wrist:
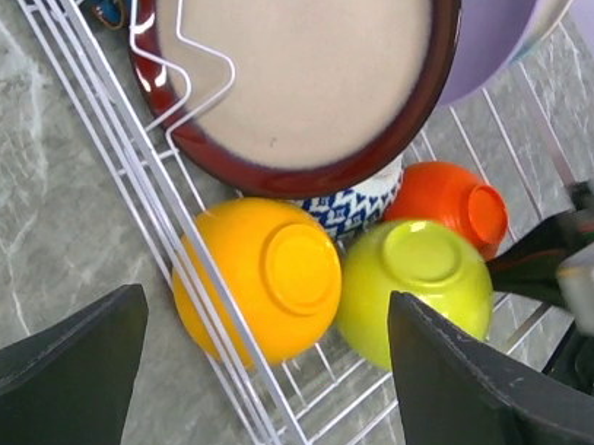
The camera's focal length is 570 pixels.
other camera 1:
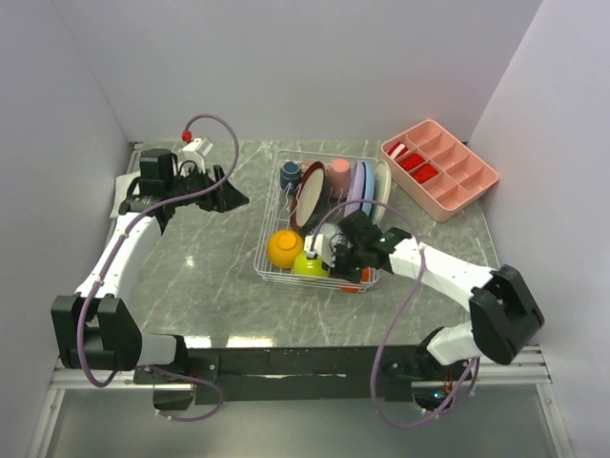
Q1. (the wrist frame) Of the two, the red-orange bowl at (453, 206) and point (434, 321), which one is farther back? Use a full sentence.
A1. Of the red-orange bowl at (453, 206) and point (434, 321), the more distant from the viewpoint is the red-orange bowl at (453, 206).

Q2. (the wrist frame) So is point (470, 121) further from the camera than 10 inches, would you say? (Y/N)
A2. Y.

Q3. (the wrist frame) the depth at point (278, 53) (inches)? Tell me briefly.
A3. Looking through the camera, point (278, 53) is about 13.1 inches away.

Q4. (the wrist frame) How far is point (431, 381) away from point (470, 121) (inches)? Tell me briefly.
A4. The distance from point (431, 381) to point (470, 121) is 19.9 inches.

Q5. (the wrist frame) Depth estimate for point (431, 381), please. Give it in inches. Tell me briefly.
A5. Point (431, 381) sits 4.2 inches from the camera.

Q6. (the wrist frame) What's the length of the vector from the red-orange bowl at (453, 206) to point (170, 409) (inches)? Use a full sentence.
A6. Between the red-orange bowl at (453, 206) and point (170, 409), the distance is 9.8 inches.

